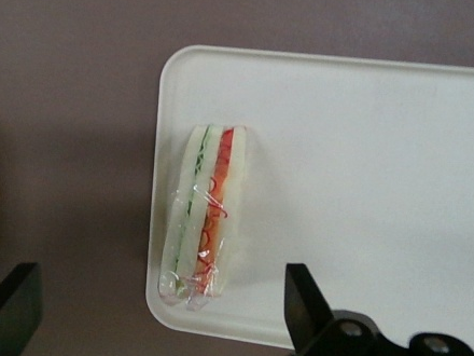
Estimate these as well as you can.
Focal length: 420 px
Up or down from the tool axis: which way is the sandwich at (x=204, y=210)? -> down
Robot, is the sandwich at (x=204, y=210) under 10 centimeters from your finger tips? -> no
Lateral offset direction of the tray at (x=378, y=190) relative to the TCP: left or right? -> right
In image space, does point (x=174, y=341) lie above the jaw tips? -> no
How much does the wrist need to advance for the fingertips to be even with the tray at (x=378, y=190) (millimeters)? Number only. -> 193
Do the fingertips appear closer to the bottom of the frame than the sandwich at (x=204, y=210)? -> yes
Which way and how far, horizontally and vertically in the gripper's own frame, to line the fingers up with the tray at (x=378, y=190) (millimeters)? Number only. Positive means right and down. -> [160, 33]
